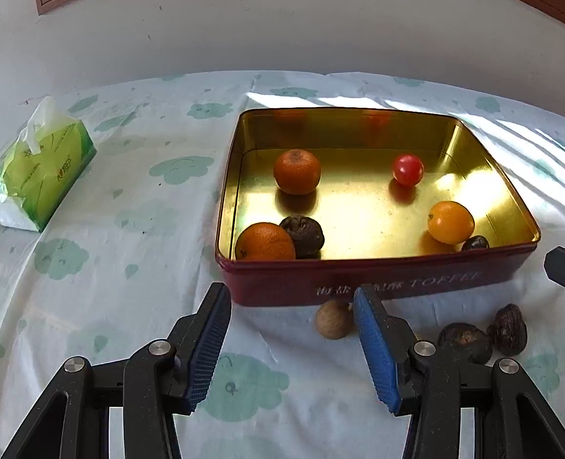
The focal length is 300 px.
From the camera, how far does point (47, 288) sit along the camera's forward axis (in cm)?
20.0

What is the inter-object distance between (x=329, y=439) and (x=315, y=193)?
0.654 feet

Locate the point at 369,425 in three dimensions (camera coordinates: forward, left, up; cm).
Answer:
(14.3, -4.9, -11.5)

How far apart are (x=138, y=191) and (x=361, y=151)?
0.237 metres

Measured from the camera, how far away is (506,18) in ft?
1.276

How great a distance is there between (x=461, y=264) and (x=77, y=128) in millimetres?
400

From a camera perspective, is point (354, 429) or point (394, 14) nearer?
point (354, 429)

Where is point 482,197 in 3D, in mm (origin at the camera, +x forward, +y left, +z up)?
(247, -198, 29)

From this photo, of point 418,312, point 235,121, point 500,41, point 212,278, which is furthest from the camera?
point 500,41

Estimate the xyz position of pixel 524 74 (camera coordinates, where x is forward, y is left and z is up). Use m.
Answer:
(0.474, -0.588, 0.366)

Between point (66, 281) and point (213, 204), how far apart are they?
0.153m

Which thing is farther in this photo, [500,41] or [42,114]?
[500,41]

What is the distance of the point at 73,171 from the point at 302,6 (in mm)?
499

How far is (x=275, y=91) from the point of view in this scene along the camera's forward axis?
16.11 inches

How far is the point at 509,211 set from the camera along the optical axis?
0.204 meters

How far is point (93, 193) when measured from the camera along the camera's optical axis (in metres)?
0.274

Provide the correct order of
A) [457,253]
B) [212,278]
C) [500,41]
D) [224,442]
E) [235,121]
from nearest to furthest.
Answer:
[224,442] → [457,253] → [212,278] → [235,121] → [500,41]

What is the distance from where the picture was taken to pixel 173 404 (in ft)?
0.212

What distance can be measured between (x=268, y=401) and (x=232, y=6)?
0.637 meters

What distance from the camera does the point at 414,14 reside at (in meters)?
0.443

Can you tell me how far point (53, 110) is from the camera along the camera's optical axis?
23.9 centimetres

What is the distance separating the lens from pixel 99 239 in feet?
0.773
